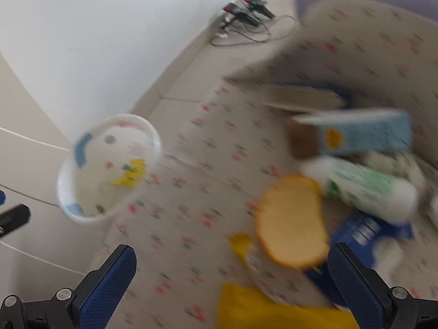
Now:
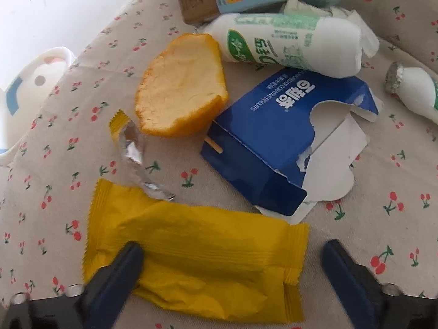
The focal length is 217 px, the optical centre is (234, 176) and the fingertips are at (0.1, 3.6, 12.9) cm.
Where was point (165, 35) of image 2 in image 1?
[261, 147]
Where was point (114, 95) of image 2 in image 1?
[225, 206]
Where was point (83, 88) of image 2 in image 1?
[189, 188]
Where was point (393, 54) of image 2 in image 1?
[433, 177]
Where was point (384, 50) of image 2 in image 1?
[427, 172]
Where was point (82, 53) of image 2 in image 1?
[177, 143]
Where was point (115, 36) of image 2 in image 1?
[210, 133]
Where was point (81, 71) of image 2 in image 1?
[182, 167]
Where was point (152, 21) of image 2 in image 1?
[245, 125]
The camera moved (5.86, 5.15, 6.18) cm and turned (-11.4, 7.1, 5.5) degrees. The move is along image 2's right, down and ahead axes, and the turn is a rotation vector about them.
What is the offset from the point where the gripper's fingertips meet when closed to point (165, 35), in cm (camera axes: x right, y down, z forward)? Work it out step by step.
In image 1: (261, 147)
Lens distortion: too large to triangulate
Estimated depth ≈ 15.9 cm
Right of the camera ≈ -6.3 cm
Down from the camera ≈ -12.8 cm
Offset = (right, down, depth) - fingertips = (-6.3, -12.8, 15.9) - (0.1, 3.6, 12.9) = (-6.4, -16.4, 3.0) cm
Between the fingers? no
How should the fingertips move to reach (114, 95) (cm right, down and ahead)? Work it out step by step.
In image 1: (225, 206)
Lens distortion: too large to triangulate
Estimated depth ≈ 13.7 cm
Right of the camera ≈ -9.1 cm
Down from the camera ≈ -6.1 cm
Offset = (right, down, depth) - fingertips = (-9.1, -6.1, 13.7) - (0.1, 3.6, 12.9) = (-9.2, -9.7, 0.8) cm
Between the fingers? no
